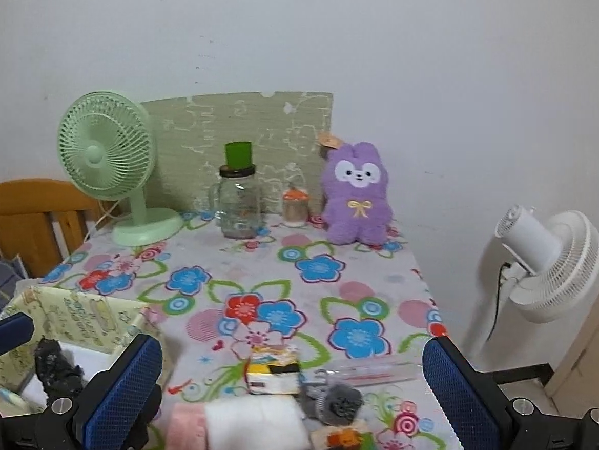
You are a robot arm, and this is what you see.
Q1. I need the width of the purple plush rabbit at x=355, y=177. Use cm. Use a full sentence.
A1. From the image, the width of the purple plush rabbit at x=355, y=177 is estimated at 12cm.

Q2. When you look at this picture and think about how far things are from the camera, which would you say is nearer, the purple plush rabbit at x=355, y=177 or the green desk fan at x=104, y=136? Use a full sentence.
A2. Of the two, the purple plush rabbit at x=355, y=177 and the green desk fan at x=104, y=136, the one nearest the camera is the green desk fan.

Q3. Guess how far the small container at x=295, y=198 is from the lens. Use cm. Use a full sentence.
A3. The range from the camera to the small container at x=295, y=198 is 63cm.

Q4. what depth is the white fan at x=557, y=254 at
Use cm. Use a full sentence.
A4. The estimated depth of the white fan at x=557, y=254 from the camera is 52cm.

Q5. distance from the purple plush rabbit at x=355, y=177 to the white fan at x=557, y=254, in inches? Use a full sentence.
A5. The white fan at x=557, y=254 lies at a distance from the purple plush rabbit at x=355, y=177 of about 20in.

